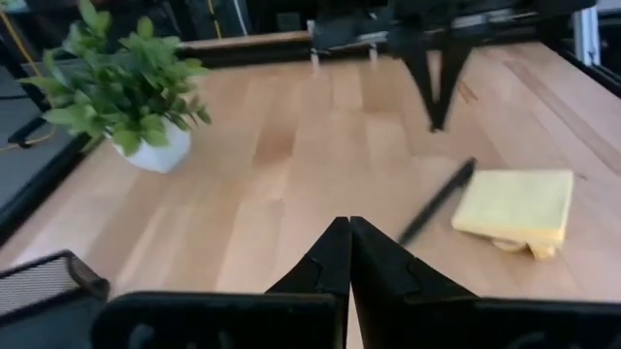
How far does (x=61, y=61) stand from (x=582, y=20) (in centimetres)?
69.7

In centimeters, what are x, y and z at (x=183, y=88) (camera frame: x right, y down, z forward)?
(-14.8, -10.2, 35.7)

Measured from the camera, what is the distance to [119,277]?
280 mm

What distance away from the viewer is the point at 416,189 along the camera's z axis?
0.32m

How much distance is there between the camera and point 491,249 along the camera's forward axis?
0.856ft

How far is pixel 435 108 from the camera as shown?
252 mm

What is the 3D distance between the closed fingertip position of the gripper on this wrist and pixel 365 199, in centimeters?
21.4

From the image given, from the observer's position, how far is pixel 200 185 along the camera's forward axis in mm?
363

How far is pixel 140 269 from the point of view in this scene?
11.20 inches

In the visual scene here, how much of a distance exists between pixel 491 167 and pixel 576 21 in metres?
0.35

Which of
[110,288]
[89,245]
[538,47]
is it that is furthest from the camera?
[538,47]

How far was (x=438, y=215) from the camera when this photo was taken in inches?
11.53

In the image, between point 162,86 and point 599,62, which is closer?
point 162,86

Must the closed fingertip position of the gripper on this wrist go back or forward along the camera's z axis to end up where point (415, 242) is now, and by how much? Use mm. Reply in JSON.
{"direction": "forward", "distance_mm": 164}

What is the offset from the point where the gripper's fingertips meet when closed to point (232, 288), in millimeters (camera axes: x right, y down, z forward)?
(-77, 73, 151)

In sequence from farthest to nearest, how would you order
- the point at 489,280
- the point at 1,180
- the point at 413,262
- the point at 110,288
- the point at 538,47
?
the point at 538,47 → the point at 1,180 → the point at 110,288 → the point at 489,280 → the point at 413,262

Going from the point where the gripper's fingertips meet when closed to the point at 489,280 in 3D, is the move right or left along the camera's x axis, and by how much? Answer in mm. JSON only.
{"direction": "right", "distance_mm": 126}

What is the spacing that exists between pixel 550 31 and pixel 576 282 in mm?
495

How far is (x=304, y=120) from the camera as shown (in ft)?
1.45

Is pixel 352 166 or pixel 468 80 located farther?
pixel 468 80

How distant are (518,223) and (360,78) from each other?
1.157 ft

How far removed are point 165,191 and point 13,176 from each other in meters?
0.21

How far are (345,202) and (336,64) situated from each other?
1.126ft

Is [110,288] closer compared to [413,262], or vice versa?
[413,262]

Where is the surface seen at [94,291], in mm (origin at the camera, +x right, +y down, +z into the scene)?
(-181, 94, 257)

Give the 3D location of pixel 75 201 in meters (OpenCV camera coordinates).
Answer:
(-0.279, 0.027, 0.365)

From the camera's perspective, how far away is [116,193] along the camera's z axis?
14.49 inches
